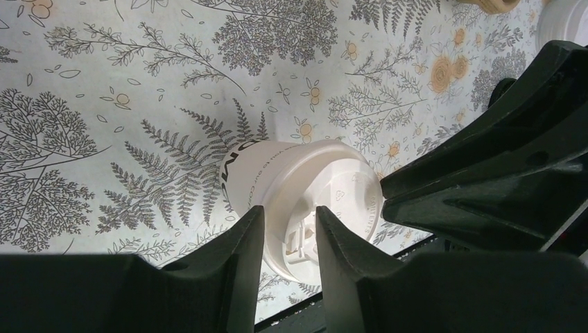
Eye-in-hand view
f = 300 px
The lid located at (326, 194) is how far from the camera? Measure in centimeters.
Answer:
Estimated at 16.2 centimeters.
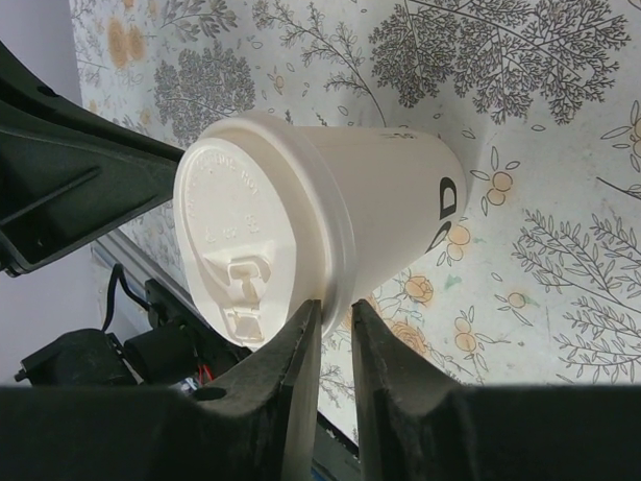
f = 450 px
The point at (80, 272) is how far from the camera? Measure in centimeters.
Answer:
Estimated at 70.5 centimeters.
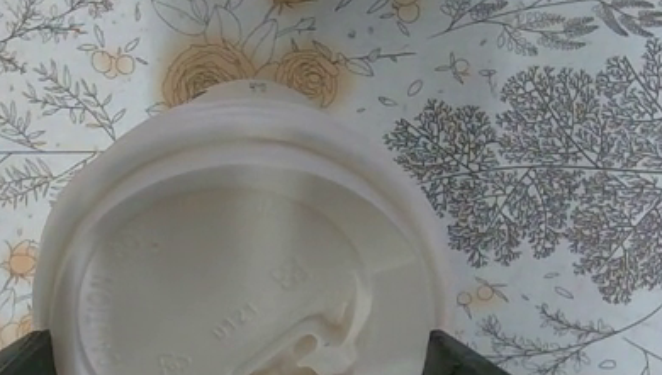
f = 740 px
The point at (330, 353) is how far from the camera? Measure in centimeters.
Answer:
Estimated at 14.2 centimeters.
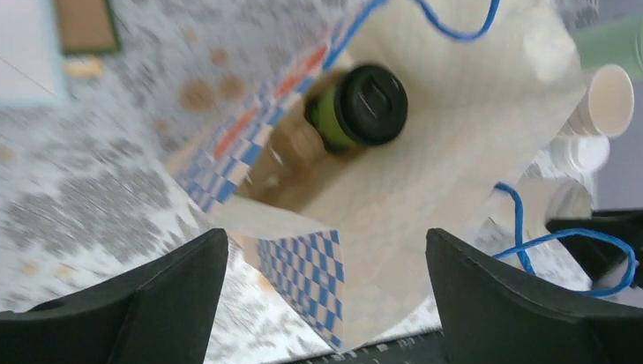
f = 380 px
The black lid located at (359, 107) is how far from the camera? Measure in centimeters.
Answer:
Estimated at 38.0 centimeters.
